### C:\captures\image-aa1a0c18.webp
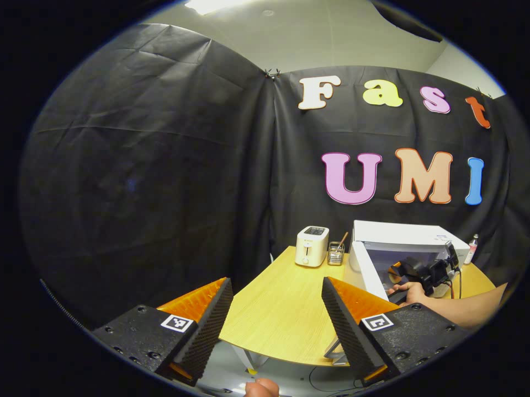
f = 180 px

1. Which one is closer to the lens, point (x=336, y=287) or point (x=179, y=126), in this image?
point (x=336, y=287)
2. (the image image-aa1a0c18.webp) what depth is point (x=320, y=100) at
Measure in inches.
around 33.4 inches
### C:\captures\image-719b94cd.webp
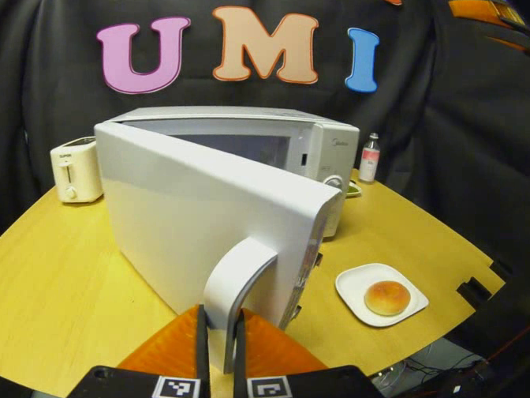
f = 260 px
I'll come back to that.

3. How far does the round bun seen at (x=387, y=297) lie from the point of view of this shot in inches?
around 12.0 inches
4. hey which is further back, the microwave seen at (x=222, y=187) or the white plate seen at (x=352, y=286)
the white plate
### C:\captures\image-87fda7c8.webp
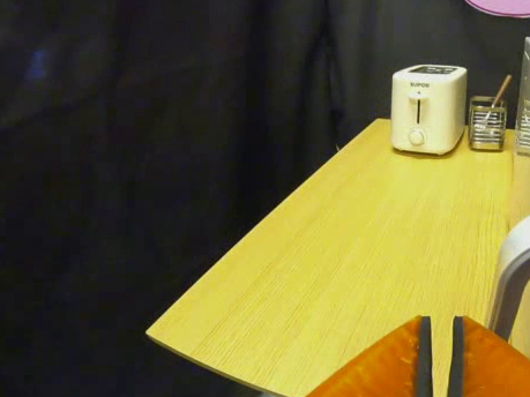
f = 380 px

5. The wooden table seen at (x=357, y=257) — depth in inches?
around 14.8 inches
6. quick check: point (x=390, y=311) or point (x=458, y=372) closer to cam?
point (x=458, y=372)
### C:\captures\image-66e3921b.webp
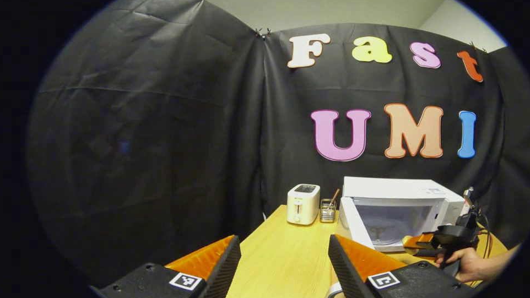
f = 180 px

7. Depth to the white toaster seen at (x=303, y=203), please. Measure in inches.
around 24.2 inches
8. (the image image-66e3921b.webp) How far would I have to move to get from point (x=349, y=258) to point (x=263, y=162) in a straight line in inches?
around 34.7 inches
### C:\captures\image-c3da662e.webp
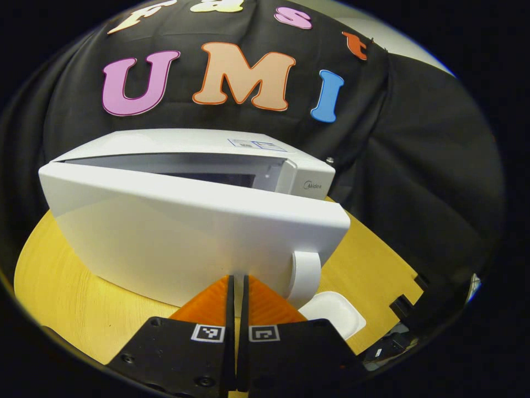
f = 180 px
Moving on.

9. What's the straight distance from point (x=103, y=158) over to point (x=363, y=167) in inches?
around 41.1 inches
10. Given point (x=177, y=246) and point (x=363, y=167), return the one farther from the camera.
point (x=363, y=167)
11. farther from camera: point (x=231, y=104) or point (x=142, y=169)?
point (x=231, y=104)
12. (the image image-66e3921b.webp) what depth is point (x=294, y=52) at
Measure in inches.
around 36.7 inches
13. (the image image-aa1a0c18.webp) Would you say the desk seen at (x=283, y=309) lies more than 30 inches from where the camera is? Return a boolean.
false
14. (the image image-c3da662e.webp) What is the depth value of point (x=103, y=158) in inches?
around 5.2 inches
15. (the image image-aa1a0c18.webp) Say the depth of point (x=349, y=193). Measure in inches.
around 30.7 inches
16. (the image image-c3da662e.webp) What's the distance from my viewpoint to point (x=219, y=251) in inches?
around 4.7 inches
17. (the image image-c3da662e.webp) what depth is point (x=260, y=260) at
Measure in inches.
around 4.9 inches
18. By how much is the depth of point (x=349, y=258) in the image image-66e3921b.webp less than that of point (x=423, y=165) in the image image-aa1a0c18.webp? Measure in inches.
18.8 inches
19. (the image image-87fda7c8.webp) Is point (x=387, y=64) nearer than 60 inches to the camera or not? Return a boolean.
true
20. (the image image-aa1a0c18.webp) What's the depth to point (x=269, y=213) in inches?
around 37.5 inches
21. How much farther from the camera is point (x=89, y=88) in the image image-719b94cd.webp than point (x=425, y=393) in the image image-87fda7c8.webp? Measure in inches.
18.6 inches
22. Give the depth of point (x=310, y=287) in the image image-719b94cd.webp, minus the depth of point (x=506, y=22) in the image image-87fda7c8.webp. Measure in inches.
-8.1 inches
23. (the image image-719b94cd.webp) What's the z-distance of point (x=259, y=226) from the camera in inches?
around 5.1 inches
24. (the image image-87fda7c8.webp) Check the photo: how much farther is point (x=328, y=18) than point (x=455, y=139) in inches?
around 7.7 inches
